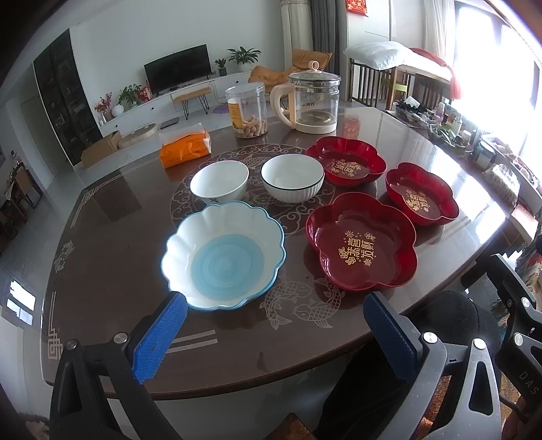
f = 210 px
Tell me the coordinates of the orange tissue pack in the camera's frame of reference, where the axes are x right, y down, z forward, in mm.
-237, -241, 496
